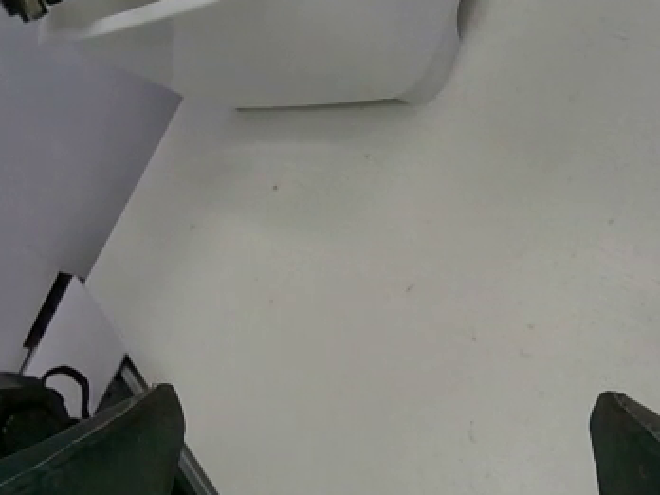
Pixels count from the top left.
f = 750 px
Input: Which one's further back, the surface at (x=659, y=239) or the surface at (x=359, y=203)?
Output: surface at (x=359, y=203)
Input: Which one's further back, the surface at (x=36, y=452) or the surface at (x=573, y=135)?
Output: surface at (x=573, y=135)
Input: Which one's further back, the surface at (x=592, y=363) or the surface at (x=475, y=302)?
Output: surface at (x=475, y=302)
Input: Is the surface at (x=560, y=490) more than 14 centimeters from where the picture was taken?
Output: Yes.
